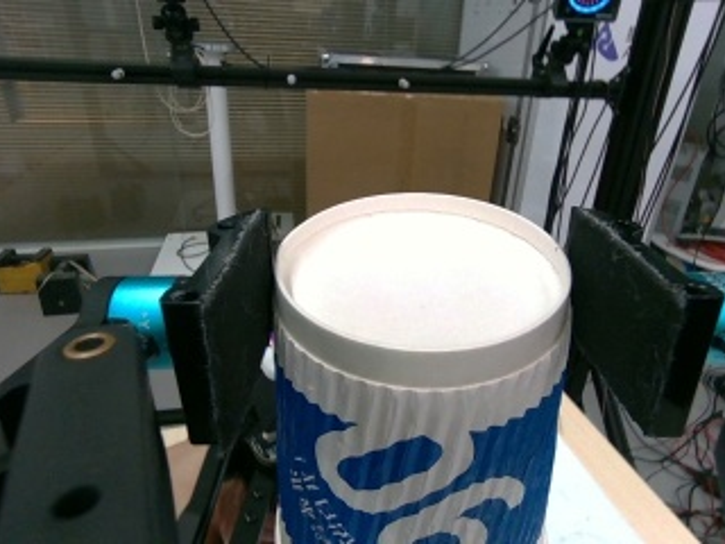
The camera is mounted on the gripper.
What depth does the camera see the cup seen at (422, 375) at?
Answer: I'd estimate 7.8 cm.
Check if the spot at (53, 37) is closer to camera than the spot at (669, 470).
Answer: No.
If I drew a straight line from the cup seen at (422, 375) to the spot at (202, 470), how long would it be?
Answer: Estimated: 15.0 cm.
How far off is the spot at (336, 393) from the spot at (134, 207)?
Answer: That's roughly 262.4 cm.
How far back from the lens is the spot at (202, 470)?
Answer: I'd say 19.5 cm.
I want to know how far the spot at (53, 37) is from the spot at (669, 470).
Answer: It comes to 261.5 cm.
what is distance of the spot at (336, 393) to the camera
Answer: Approximately 8.3 cm.
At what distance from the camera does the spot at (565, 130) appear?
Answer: It's roughly 117.9 cm from the lens.
